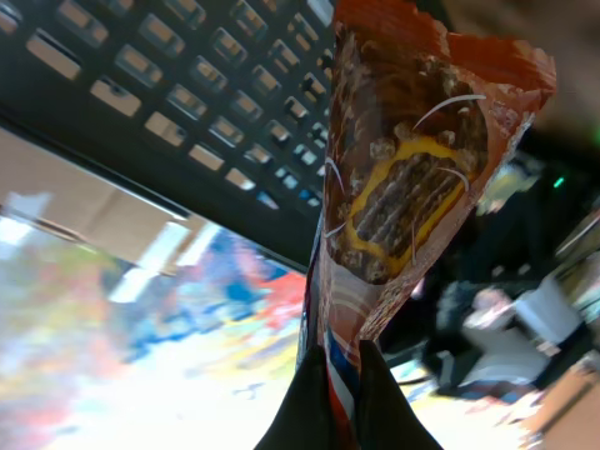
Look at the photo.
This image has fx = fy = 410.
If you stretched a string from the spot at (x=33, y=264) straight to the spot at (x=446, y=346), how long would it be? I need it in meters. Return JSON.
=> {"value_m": 0.733}
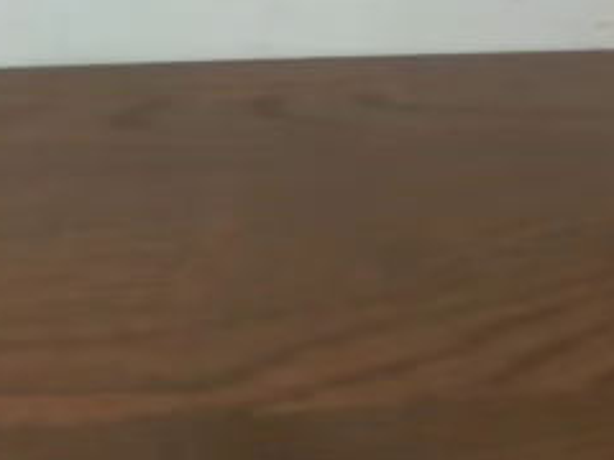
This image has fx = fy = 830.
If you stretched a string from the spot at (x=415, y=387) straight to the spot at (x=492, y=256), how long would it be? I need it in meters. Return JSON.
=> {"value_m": 0.103}
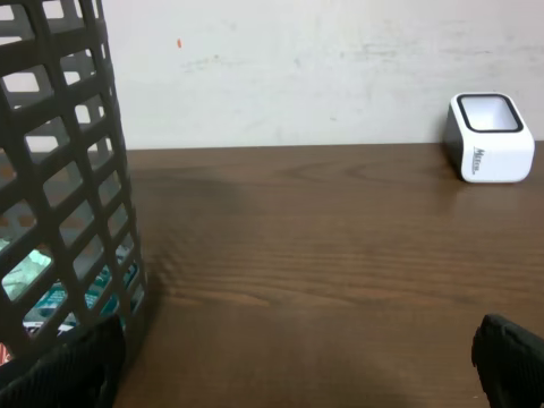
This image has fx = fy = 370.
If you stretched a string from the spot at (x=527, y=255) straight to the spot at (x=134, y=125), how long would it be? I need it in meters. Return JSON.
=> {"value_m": 0.598}
